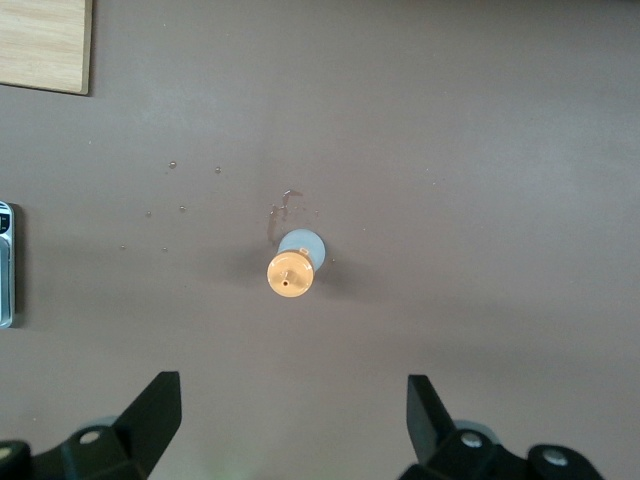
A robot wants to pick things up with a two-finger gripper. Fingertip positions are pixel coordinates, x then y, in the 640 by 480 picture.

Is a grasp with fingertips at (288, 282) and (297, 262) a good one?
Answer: No

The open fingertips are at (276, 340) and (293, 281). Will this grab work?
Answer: No

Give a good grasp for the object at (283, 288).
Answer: [[263, 257], [319, 286]]

